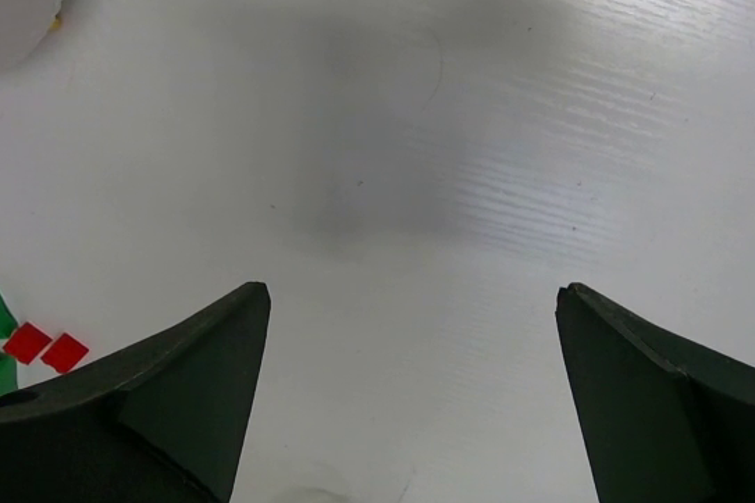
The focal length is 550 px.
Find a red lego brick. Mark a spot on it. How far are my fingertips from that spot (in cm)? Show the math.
Where the fingertips would meet: pixel (411, 291), depth ≈ 14.9 cm
Red lego brick: pixel (27, 343), depth ≈ 28.5 cm
Forward = object depth − fingertip depth = 28.5 − 14.9 = 13.6 cm
Right of the fingertips ≈ -20.5 cm
Down from the fingertips ≈ 4.8 cm
Straight-line distance = √(forward² + right² + down²) = √(13.6² + (-20.5)² + 4.8²) = 25.1 cm
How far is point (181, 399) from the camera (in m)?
0.093
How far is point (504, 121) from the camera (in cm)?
20.9
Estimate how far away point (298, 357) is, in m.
0.277
